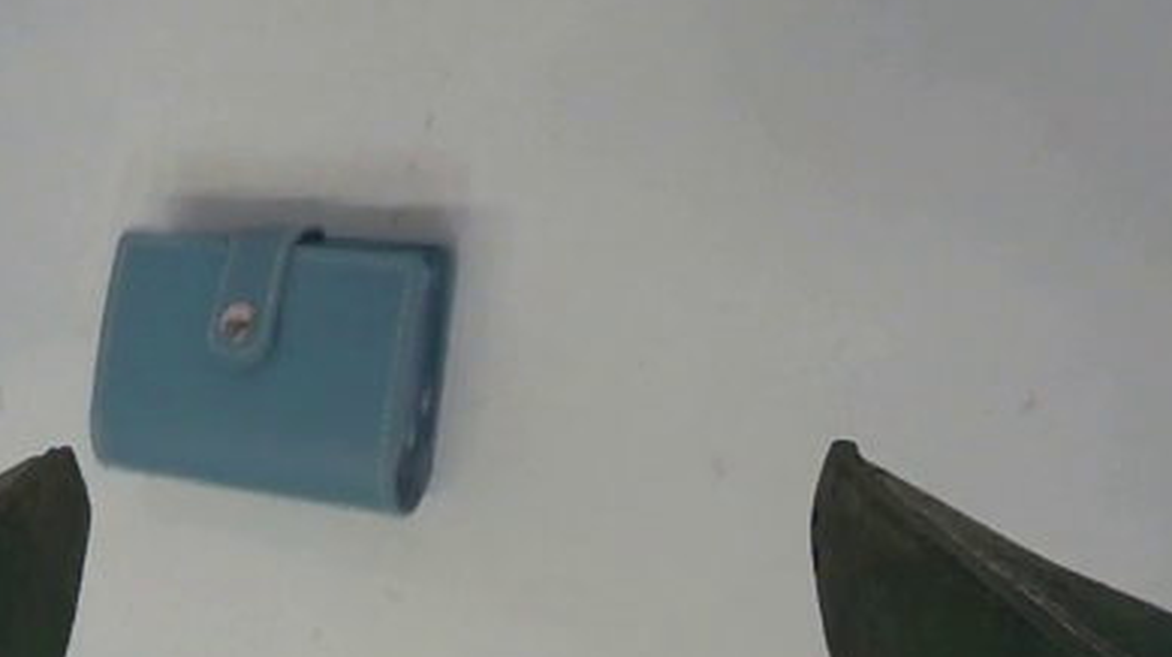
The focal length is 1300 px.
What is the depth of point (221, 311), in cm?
36.9
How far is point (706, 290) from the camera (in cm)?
34.2
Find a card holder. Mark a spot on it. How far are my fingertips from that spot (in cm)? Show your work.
Where the fingertips would meet: at (442, 486), depth ≈ 14.9 cm
Card holder: at (272, 330), depth ≈ 36.1 cm
Forward = object depth - fingertip depth = 36.1 - 14.9 = 21.2 cm
Right of the fingertips ≈ -5.0 cm
Down from the fingertips ≈ -1.9 cm
Distance = √(forward² + right² + down²) = √(21.2² + (-5.0)² + (-1.9)²) = 21.9 cm
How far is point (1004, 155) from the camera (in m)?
0.32
